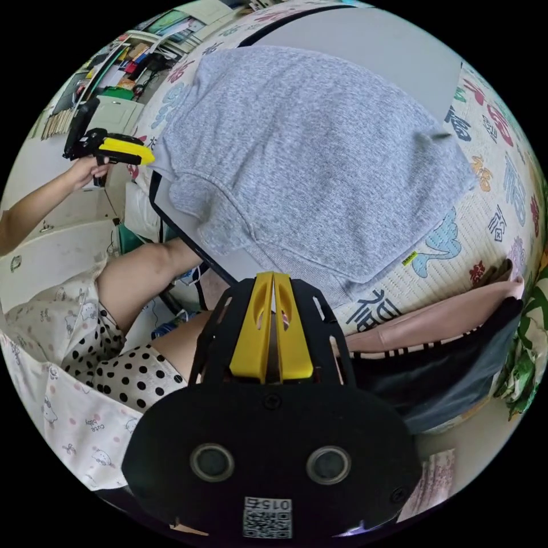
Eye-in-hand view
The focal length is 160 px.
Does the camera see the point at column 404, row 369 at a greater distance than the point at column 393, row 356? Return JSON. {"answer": false}
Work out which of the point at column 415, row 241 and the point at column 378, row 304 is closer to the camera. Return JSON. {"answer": "point at column 415, row 241"}
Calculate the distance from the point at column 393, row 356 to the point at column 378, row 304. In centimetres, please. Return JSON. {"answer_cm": 11.0}
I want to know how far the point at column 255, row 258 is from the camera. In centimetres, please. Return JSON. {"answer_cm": 31.0}
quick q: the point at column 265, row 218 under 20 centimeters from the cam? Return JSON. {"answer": false}
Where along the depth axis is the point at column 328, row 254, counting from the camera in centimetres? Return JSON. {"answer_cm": 23.6}
